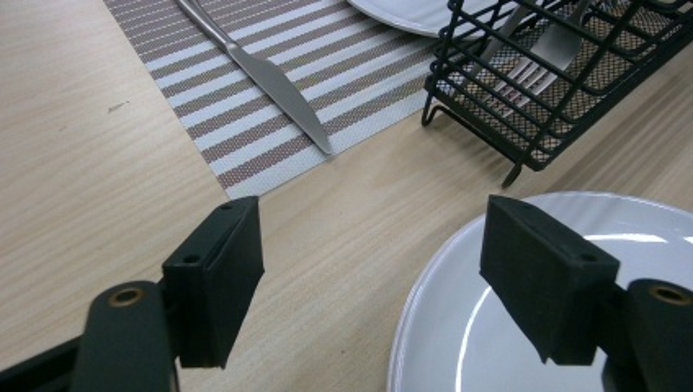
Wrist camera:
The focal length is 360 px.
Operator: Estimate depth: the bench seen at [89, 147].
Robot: 212 millimeters.
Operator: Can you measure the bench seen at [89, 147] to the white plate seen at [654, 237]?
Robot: 310 millimeters.
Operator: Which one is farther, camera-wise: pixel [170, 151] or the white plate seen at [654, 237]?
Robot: Pixel [170, 151].
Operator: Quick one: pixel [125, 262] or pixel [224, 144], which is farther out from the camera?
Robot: Pixel [224, 144].
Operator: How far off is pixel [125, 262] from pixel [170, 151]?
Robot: 71 millimeters.
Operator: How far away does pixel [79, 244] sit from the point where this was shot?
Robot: 178 millimeters.
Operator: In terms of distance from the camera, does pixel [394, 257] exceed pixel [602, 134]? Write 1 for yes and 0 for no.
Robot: 0
